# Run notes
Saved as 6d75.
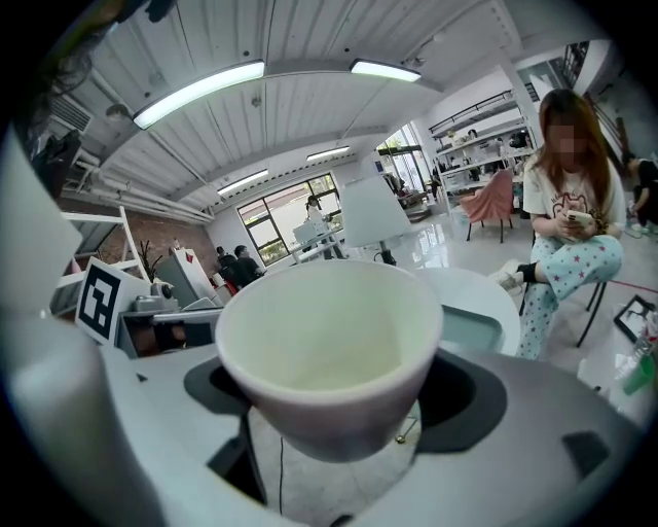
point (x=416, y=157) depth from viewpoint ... 4.19m
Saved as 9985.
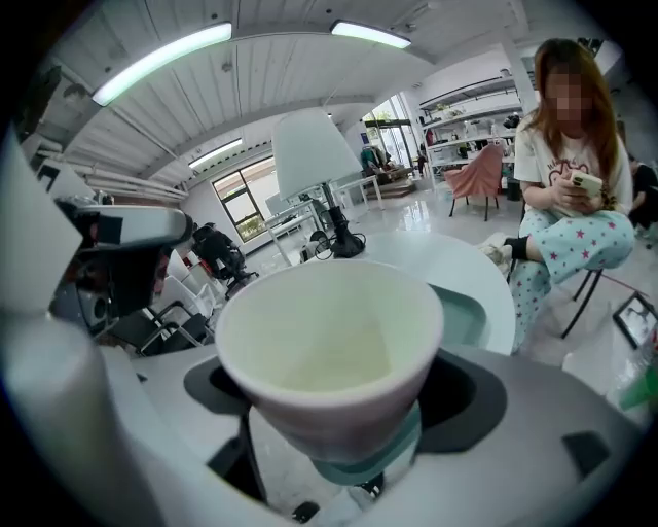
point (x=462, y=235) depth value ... 1.34m
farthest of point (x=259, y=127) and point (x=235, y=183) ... Point (x=235, y=183)
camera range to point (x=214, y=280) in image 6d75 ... 2.61m
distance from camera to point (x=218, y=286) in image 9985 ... 2.60m
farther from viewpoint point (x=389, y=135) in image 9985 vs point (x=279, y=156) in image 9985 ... Point (x=389, y=135) in image 9985
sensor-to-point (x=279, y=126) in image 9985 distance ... 0.26m
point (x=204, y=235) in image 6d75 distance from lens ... 3.65m
